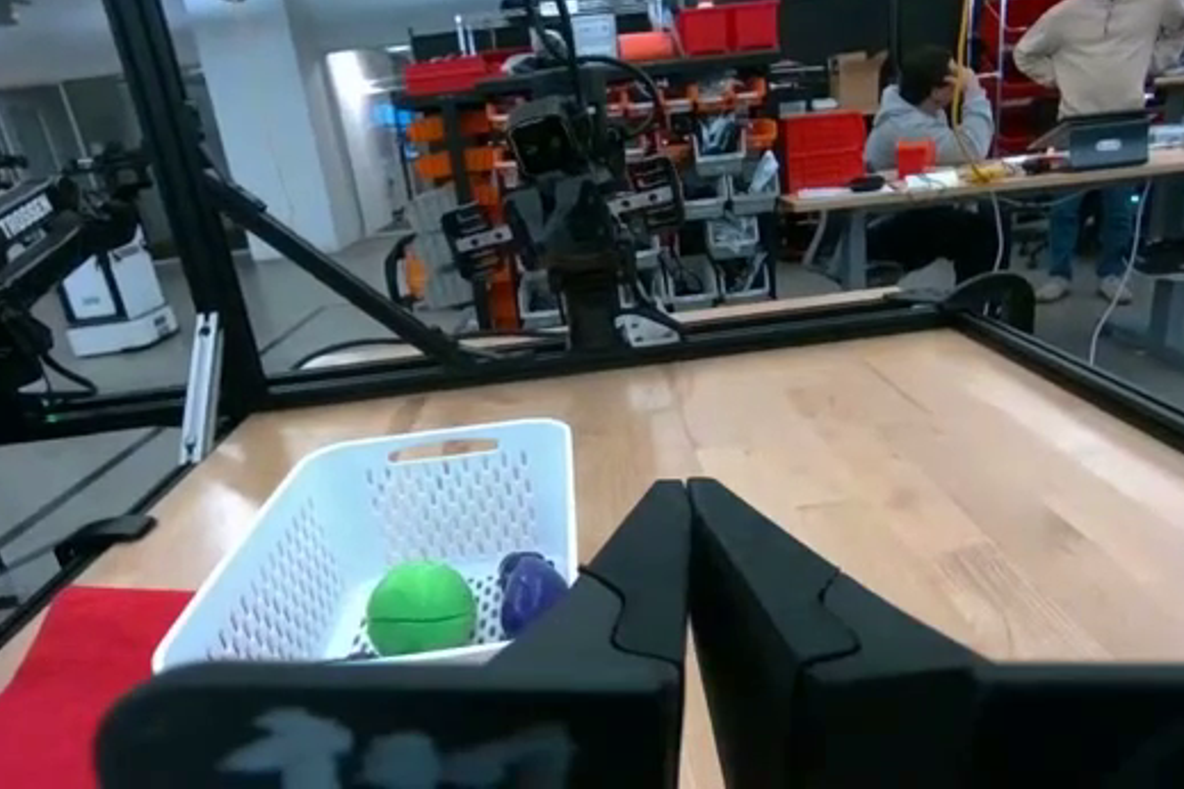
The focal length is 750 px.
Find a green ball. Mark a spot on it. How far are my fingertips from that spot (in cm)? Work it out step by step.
Where the fingertips would meet: pixel (684, 506), depth ≈ 10.9 cm
Green ball: pixel (420, 603), depth ≈ 32.7 cm
Ahead = object depth − fingertip depth = 32.7 − 10.9 = 21.8 cm
Right of the fingertips ≈ -9.5 cm
Down from the fingertips ≈ 8.0 cm
Distance = √(ahead² + right² + down²) = √(21.8² + (-9.5)² + 8.0²) = 25.1 cm
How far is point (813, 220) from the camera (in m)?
2.351
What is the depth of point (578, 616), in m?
0.066
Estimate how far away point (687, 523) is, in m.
0.089
